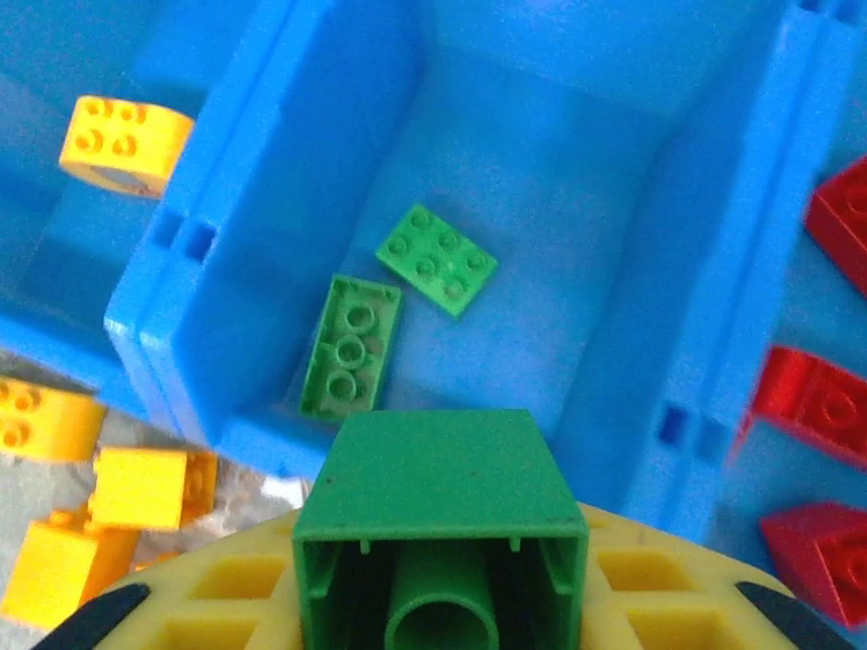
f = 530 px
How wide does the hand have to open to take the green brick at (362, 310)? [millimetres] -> 33
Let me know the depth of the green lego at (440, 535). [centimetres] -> 5.5
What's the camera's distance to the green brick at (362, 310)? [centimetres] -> 24.2
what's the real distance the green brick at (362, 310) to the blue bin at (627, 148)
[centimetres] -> 15.5
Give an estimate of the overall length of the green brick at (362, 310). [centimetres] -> 6.4
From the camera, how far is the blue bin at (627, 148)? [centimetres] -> 26.4
